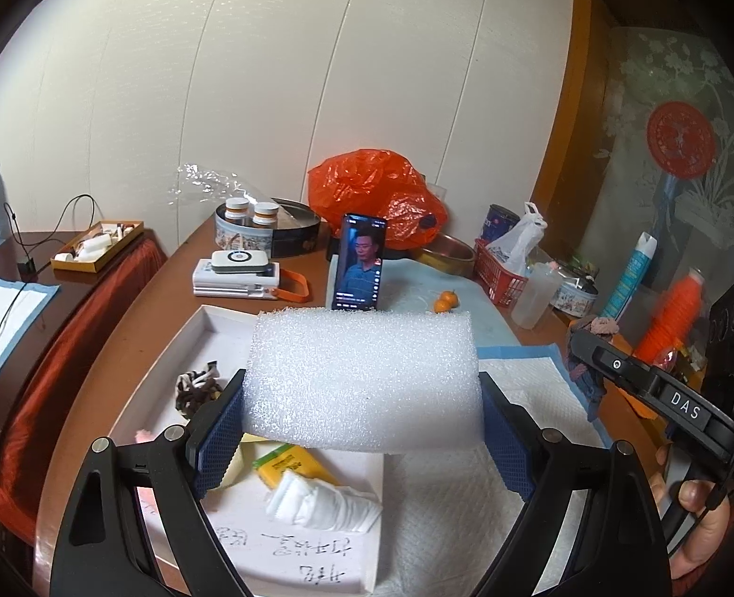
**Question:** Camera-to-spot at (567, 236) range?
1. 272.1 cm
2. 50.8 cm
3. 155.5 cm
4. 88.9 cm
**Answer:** 4

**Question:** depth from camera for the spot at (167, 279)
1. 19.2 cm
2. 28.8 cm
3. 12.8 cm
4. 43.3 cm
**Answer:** 4

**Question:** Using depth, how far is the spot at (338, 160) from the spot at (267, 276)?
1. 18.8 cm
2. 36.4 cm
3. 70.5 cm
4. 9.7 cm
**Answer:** 2

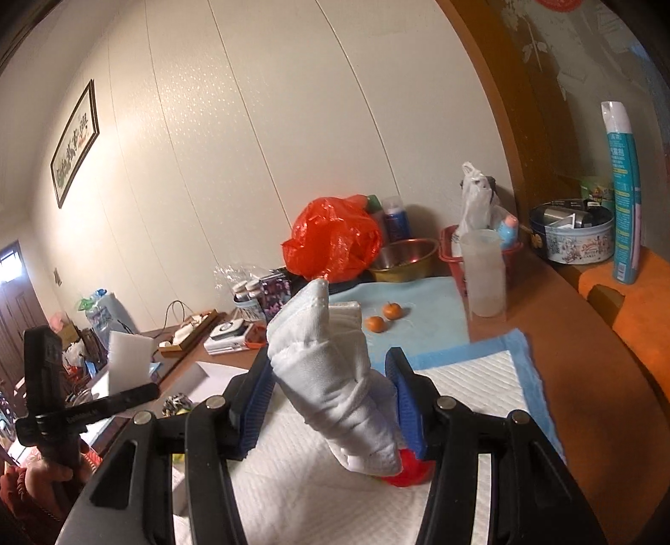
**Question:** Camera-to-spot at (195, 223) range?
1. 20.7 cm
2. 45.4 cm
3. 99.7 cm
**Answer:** 3

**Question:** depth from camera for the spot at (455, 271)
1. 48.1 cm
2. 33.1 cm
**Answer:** 1

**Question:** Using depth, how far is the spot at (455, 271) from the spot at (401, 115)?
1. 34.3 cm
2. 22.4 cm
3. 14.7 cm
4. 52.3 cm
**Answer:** 4

